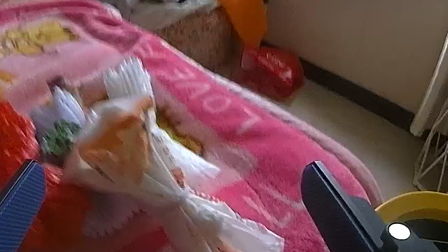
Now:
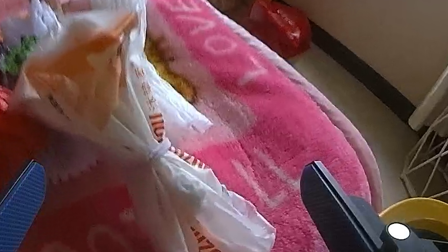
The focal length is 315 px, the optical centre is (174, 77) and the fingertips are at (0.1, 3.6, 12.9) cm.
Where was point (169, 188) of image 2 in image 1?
[195, 220]
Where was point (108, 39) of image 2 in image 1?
[132, 118]
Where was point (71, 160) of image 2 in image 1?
[114, 215]
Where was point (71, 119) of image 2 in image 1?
[114, 181]
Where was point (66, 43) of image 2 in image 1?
[102, 126]
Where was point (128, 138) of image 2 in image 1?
[159, 188]
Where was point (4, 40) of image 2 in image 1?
[38, 126]
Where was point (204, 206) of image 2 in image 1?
[224, 228]
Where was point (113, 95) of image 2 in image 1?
[144, 159]
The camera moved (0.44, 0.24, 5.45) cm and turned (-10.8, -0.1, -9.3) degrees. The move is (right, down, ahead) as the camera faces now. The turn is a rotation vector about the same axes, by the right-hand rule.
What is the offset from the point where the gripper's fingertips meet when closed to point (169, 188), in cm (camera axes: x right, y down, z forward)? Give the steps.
In image 1: (195, 220)
Lens distortion: too large to triangulate
Depth ≈ 14.6 cm
Right of the camera ≈ -0.2 cm
Down from the camera ≈ 5.4 cm
Offset = (right, down, depth) - fingertips = (-0.2, 5.4, 14.6) - (0.1, 3.6, 12.9) = (-0.3, 1.8, 1.7) cm
Between the fingers? no
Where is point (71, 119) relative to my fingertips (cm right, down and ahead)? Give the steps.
In image 1: (114, 181)
Lens distortion: small
With the camera's turn undone = (114, 181) rotated by (10.8, 0.1, 9.3) degrees = (106, 108)
Parallax in x = 106 - 71 = 35 px
Pixels from centre = 106 - 174 = -68 px
Depth = (focal length * move right - pixels from centre * move ahead) / parallax = (315 * 0.44 - (-68) * 5.45) / 35 = (138.6 - (-370.6)) / 35 = 509.2 / 35 = 14.5 cm
Right of the camera ≈ -5.0 cm
Down from the camera ≈ 2.0 cm
Offset = (right, down, depth) - fingertips = (-5.0, 2.0, 14.5) - (0.1, 3.6, 12.9) = (-5.1, -1.6, 1.6) cm
Between the fingers? no
